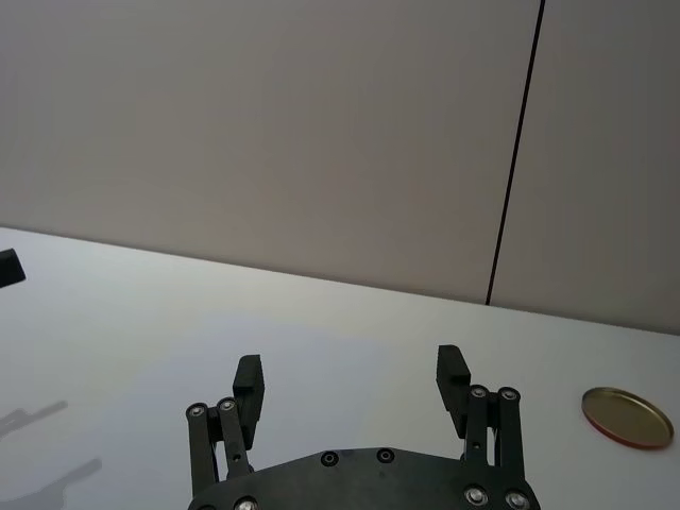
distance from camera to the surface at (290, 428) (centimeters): 34.9
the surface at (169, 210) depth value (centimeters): 60.6
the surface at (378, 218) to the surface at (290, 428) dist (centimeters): 27.2
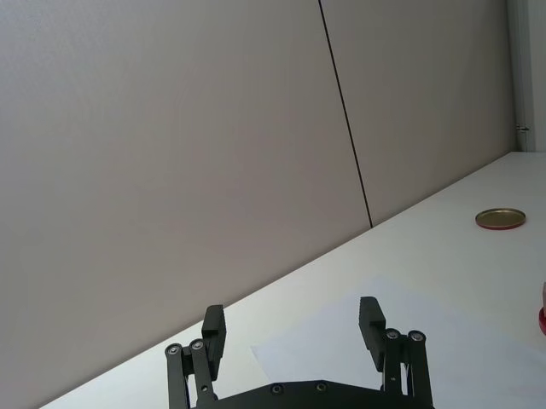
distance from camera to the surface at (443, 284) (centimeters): 41.4
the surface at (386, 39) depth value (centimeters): 57.9
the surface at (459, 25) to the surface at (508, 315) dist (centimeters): 57.7
